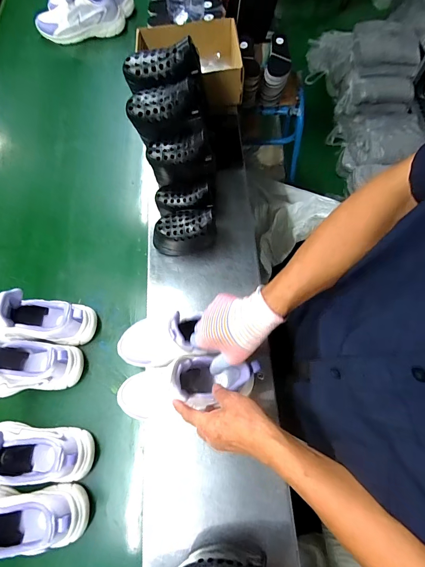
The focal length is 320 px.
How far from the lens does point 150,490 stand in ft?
1.76

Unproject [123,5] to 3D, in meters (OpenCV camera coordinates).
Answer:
(-0.300, -0.934, 1.054)

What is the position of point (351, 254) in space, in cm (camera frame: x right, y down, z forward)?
(16.0, -3.3, 37.4)

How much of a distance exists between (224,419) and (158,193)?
46.7cm

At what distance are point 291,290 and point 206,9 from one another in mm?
910

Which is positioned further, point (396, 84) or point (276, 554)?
point (396, 84)

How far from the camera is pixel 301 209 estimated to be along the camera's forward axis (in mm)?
1082

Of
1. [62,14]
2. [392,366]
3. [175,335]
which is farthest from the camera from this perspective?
[62,14]

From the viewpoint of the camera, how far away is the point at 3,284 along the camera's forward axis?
0.70 metres

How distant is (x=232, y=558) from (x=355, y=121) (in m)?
1.82

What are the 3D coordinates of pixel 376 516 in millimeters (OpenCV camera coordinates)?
(154, 220, 308)

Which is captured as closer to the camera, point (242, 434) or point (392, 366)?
point (392, 366)

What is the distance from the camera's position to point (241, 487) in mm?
519

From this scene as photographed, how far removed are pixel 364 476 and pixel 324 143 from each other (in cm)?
178.5

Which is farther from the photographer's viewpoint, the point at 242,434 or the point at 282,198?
the point at 282,198

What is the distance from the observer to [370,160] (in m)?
1.38

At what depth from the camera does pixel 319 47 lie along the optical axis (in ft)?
6.24

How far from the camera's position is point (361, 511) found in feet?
1.03

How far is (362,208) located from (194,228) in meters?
0.32

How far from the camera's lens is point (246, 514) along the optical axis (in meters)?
0.51

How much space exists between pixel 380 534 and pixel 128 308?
0.53 m

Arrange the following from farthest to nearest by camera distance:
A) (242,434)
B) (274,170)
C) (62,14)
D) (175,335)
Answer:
(274,170), (62,14), (175,335), (242,434)

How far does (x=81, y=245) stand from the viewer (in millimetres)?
725
